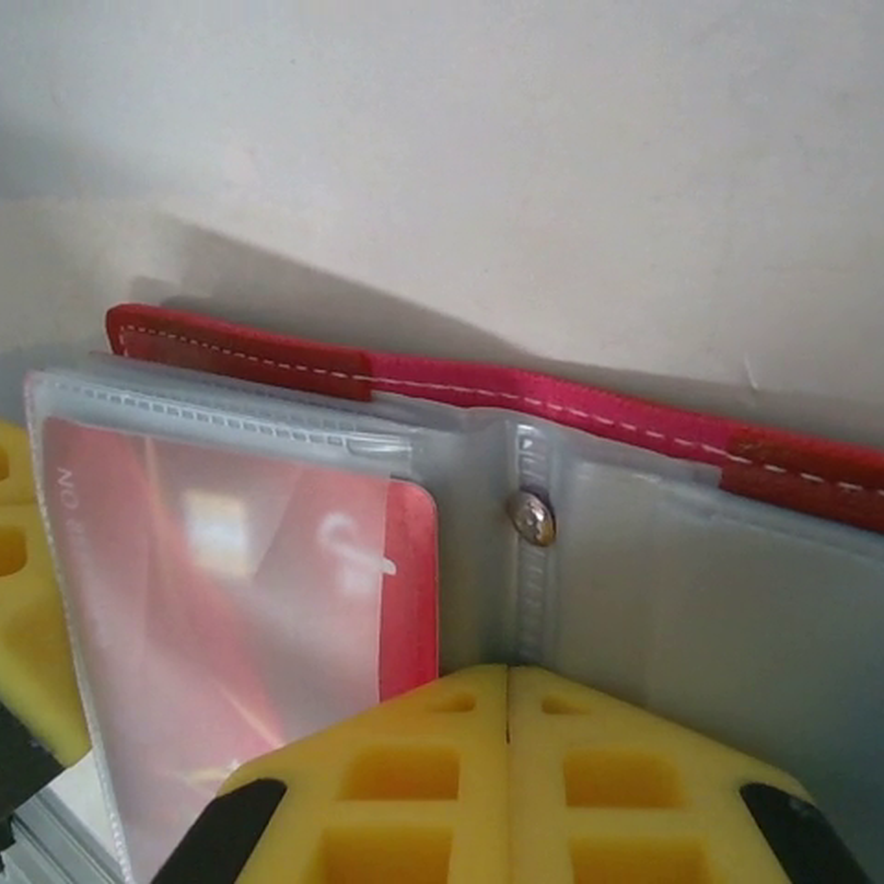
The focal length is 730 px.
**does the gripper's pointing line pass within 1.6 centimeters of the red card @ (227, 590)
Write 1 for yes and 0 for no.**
0

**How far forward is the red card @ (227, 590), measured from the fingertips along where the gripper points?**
6 millimeters ahead.

